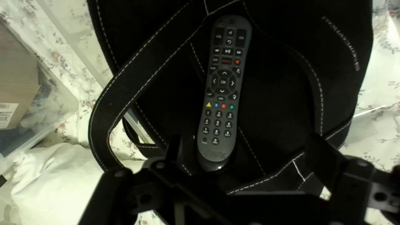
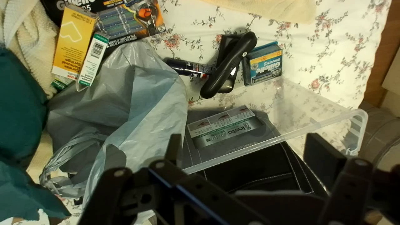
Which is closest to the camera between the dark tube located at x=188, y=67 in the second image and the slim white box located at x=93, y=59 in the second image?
The slim white box, by the look of it.
